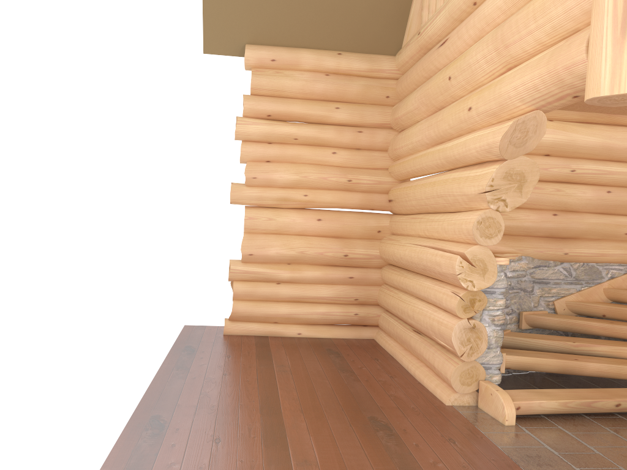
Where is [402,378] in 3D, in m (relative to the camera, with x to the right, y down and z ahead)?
(1.04, 1.68, 6.34)

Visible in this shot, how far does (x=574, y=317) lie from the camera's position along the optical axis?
6711 millimetres

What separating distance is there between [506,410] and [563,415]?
0.78 meters

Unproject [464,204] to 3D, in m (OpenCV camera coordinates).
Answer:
(1.58, -0.32, 5.69)

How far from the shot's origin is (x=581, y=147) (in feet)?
22.1

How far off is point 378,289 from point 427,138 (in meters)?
2.79

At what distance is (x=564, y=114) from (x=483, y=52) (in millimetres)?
2320

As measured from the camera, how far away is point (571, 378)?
22.0 feet

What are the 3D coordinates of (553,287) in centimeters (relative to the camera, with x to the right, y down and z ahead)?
(306, 68, 693)

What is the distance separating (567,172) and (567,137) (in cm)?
43

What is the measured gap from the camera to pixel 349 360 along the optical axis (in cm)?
707

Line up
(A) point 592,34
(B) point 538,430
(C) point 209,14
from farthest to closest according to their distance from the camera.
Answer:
(C) point 209,14 > (B) point 538,430 > (A) point 592,34

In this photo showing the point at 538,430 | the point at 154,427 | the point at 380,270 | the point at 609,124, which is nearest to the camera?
the point at 154,427

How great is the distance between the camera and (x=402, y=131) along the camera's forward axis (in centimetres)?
781

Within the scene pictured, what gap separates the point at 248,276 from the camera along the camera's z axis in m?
8.24

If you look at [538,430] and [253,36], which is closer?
[538,430]

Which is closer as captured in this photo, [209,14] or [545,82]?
[545,82]

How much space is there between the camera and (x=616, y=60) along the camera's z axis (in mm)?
3134

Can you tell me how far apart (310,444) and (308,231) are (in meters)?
4.38

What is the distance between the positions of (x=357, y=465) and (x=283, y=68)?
5.98m

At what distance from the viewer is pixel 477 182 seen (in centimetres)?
526

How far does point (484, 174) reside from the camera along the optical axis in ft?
16.9

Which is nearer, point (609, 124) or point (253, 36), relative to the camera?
point (609, 124)
